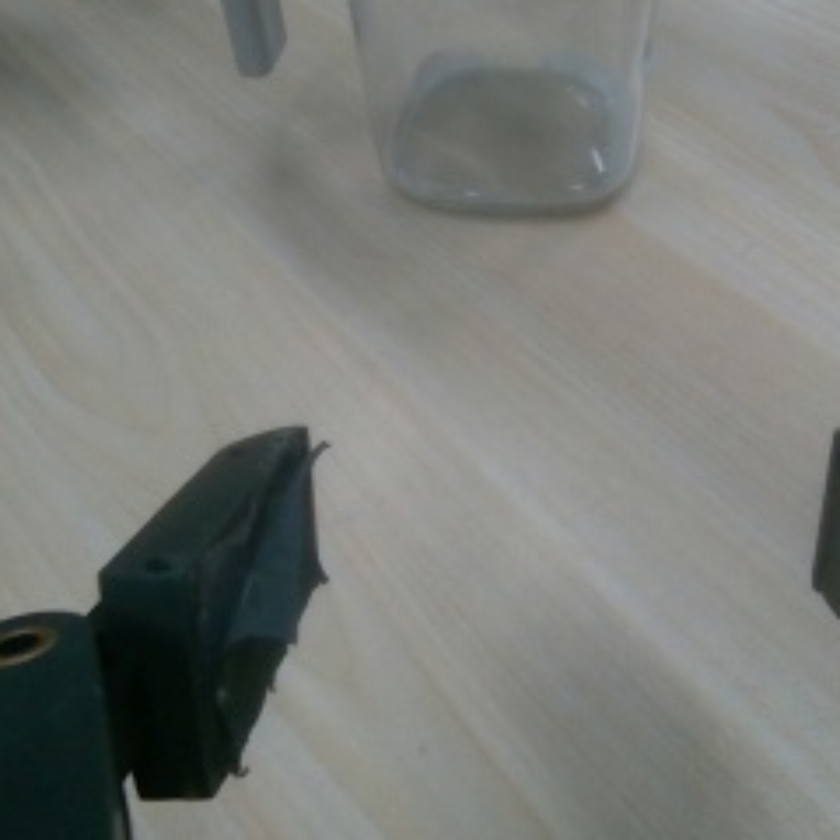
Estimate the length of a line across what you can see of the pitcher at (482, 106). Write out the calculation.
True size ≈ 6.9 cm
Edges: (369, 106), (638, 106)
Size in pixels = 638 - 369 = 269 px
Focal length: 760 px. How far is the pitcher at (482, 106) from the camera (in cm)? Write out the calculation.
Distance = focal length · true size / size in pixels = 760 · 6.9 / 269 = 19.5 cm
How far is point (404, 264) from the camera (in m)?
0.200
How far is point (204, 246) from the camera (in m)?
0.208
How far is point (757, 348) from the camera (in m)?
0.180
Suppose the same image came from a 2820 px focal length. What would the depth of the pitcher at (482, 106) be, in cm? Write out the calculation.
Distance = focal length · true size / size in pixels = 2820 · 6.9 / 269 = 72.3 cm
